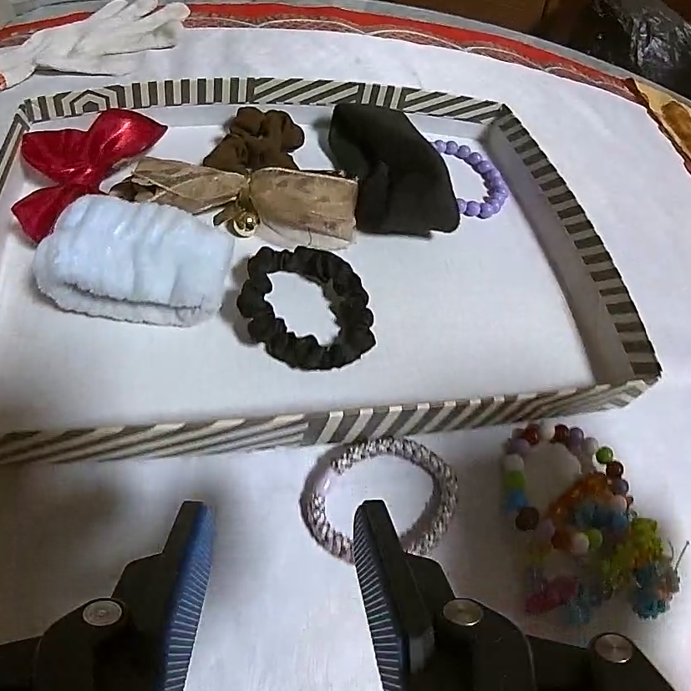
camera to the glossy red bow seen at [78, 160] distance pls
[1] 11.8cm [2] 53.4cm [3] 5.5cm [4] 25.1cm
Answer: 4
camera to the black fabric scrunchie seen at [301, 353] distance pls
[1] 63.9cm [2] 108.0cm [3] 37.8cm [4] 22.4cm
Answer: 4
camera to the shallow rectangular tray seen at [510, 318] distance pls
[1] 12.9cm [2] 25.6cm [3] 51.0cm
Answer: 2
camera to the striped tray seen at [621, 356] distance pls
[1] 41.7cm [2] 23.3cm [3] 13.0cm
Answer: 2
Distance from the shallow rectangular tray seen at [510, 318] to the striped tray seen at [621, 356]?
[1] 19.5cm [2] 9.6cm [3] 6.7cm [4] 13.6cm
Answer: 3
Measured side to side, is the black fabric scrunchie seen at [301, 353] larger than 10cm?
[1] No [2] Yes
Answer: 1
